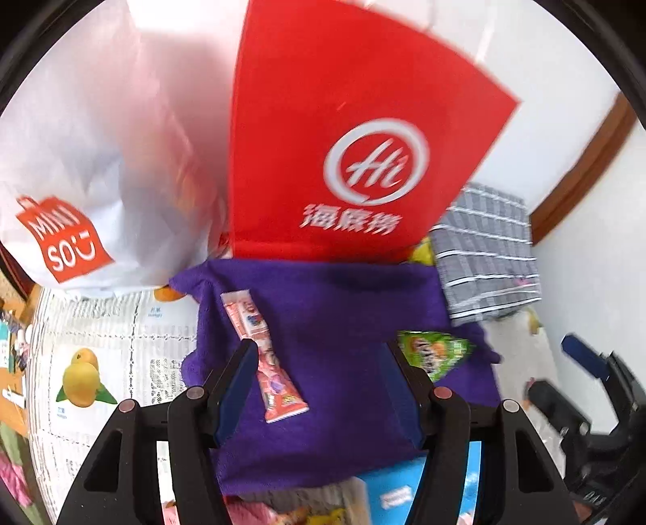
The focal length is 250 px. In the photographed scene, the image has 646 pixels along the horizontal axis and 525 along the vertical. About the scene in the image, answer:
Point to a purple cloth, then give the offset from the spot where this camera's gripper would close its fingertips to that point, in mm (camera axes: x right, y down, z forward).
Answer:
[343,322], offset (27, 11, 136)

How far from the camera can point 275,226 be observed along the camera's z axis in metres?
0.22

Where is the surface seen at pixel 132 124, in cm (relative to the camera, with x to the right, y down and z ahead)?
(-11.4, -9.7, 9.6)

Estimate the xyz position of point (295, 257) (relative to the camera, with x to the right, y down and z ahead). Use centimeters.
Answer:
(-2.4, -2.4, 26.0)

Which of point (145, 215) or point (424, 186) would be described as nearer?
point (145, 215)

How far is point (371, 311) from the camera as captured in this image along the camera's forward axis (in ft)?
0.93

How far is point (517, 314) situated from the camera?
0.37 meters

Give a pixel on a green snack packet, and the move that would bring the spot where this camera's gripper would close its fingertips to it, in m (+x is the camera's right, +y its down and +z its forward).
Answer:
[436, 351], offset (0.128, 0.041, 0.110)

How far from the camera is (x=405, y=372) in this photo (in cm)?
8.6

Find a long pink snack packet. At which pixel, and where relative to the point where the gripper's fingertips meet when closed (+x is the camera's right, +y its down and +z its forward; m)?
[264,355], offset (-0.045, 0.028, 0.069)

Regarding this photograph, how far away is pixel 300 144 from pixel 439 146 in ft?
0.37

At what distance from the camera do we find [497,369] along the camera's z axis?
0.29 meters

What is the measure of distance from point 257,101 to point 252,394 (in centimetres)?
22.7

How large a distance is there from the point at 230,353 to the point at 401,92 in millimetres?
251

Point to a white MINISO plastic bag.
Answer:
[80, 181]

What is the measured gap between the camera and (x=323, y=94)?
120mm

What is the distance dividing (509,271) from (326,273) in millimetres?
347

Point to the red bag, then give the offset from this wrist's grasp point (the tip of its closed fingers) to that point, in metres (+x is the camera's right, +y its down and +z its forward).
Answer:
(343, 141), offset (0.018, -0.132, 0.024)

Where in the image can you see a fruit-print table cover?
(93, 363)

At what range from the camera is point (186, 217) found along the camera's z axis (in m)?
0.19

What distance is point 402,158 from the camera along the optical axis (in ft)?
0.56

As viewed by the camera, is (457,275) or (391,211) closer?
(391,211)

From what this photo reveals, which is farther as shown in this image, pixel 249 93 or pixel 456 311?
pixel 456 311
